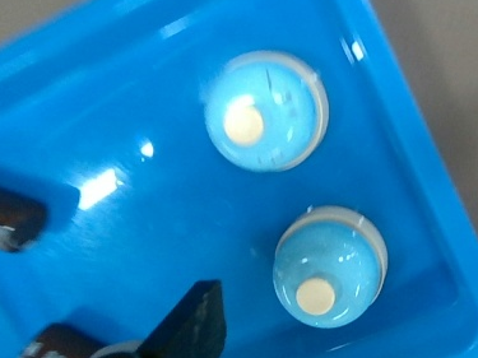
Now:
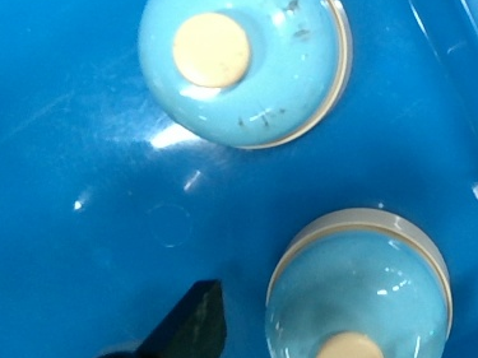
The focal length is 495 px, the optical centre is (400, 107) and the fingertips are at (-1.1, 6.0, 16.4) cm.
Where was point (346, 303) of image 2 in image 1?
[316, 262]
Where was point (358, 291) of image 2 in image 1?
[324, 256]
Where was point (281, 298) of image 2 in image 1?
[281, 258]
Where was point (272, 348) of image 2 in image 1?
[276, 286]
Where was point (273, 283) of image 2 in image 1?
[279, 248]
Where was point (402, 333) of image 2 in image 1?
[347, 280]
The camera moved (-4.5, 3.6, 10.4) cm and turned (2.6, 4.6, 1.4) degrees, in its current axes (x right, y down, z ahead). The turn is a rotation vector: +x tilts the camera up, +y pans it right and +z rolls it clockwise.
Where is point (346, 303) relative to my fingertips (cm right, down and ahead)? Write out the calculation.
In image 1: (316, 262)
Lens distortion: small
With the camera's turn undone = (316, 262) rotated by (-2.6, -4.6, -1.4) degrees = (277, 293)
Shift in x = 277 - 346 = -69 px
Pixels from centre = 277 - 400 = -123 px
Depth = (focal length * move right - pixels from centre * move ahead) / shift = (495 * (-4.5) - (-123) * 10.4) / (-69) = (-2227.5 - (-1279.2)) / (-69) = -948.3 / (-69) = 13.7 cm
Right of the camera = (x - centre x) * depth / focal length = (346 - 400) * 13.7 / 495 = -1.5 cm
Down from the camera = (y - centre y) * depth / focal length = (303 - 107) * 13.7 / 495 = 5.4 cm
From the fingertips = (right, down, depth) - fingertips = (-1.5, 5.4, 13.7) - (-1.1, 6.0, 16.4) = (-0.4, -0.6, -2.7) cm
Between the fingers? maybe
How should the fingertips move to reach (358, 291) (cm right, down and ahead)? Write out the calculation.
In image 1: (324, 256)
Lens distortion: small
With the camera's turn undone = (324, 256) rotated by (-2.6, -4.6, -1.4) degrees = (285, 286)
Shift in x = 285 - 358 = -73 px
Pixels from centre = 285 - 400 = -115 px
Depth = (focal length * move right - pixels from centre * move ahead) / shift = (495 * (-4.5) - (-115) * 10.4) / (-73) = (-2227.5 - (-1196)) / (-73) = -1031.5 / (-73) = 14.1 cm
Right of the camera = (x - centre x) * depth / focal length = (358 - 400) * 14.1 / 495 = -1.2 cm
Down from the camera = (y - centre y) * depth / focal length = (291 - 107) * 14.1 / 495 = 5.2 cm
From the fingertips = (right, down, depth) - fingertips = (-1.2, 5.2, 14.1) - (-1.1, 6.0, 16.4) = (-0.1, -0.8, -2.3) cm
Between the fingers? yes
